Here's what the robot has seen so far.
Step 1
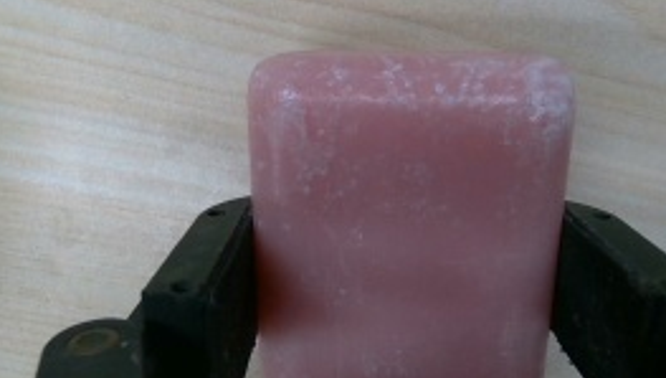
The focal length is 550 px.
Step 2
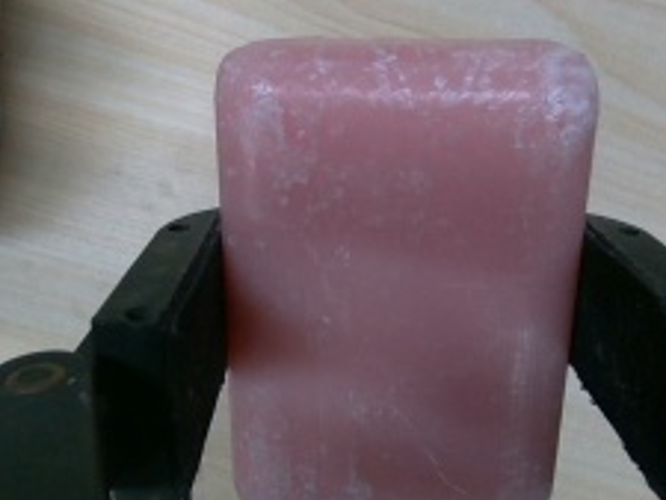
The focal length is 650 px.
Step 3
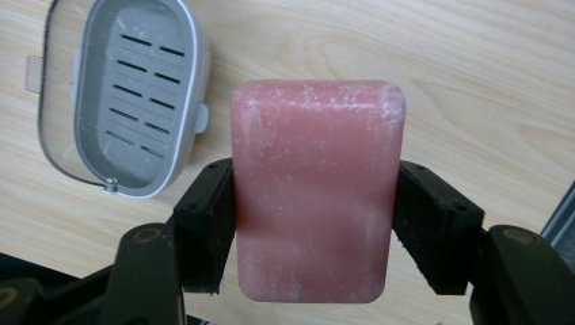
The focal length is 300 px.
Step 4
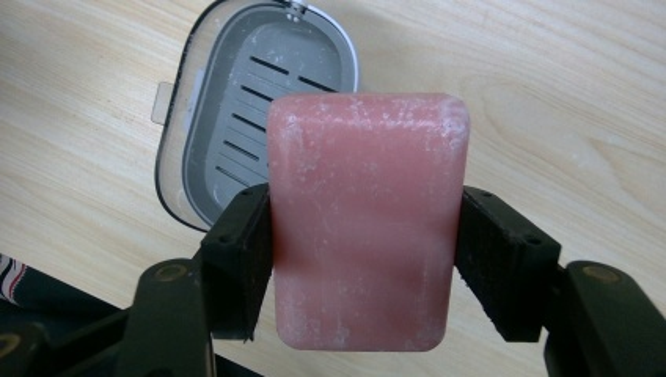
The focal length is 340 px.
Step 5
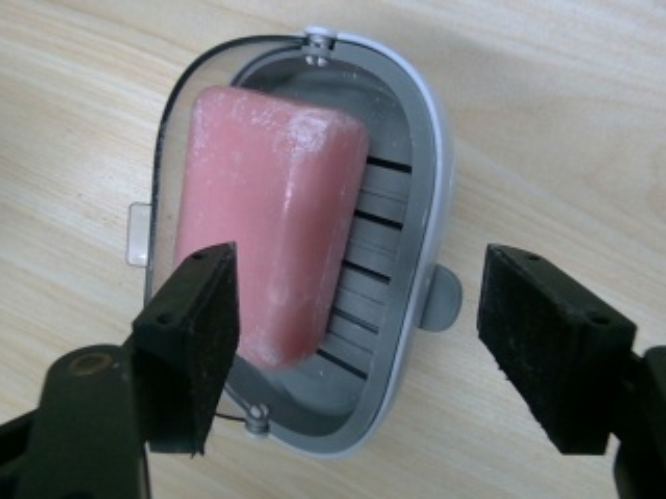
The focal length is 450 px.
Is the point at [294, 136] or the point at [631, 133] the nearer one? the point at [294, 136]
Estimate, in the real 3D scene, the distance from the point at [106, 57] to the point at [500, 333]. approximately 182 millimetres
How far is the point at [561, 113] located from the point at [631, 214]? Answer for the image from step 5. approximately 45 millimetres
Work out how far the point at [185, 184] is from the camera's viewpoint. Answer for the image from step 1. approximately 124 millimetres
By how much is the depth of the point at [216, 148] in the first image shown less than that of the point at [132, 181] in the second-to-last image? 120 millimetres
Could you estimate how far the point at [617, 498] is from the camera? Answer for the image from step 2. approximately 236 millimetres
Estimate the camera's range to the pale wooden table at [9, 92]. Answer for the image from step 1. approximately 123 millimetres
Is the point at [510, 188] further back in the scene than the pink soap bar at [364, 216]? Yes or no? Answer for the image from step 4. yes
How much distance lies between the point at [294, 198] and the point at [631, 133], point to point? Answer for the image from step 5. approximately 132 millimetres
